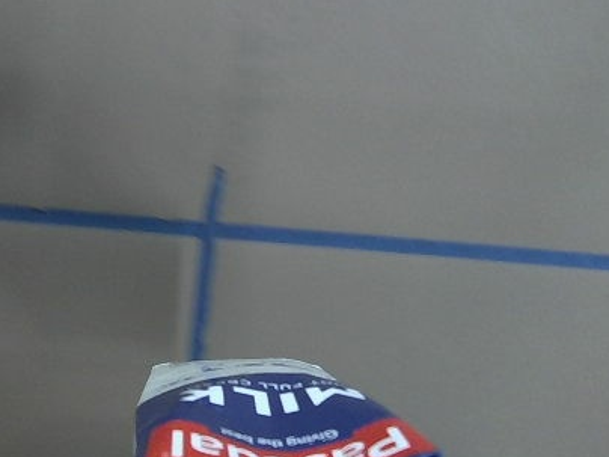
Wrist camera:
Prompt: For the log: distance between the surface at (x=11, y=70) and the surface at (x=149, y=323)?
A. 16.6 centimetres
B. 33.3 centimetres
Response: A. 16.6 centimetres

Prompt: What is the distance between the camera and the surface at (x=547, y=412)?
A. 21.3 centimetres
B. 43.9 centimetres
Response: B. 43.9 centimetres

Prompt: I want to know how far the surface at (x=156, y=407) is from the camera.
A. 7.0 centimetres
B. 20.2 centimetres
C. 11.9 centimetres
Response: B. 20.2 centimetres

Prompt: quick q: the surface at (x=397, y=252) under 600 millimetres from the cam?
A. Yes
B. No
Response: A. Yes

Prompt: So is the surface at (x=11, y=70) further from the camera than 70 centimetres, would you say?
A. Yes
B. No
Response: B. No

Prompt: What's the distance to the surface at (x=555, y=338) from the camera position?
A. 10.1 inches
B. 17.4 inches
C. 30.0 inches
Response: B. 17.4 inches

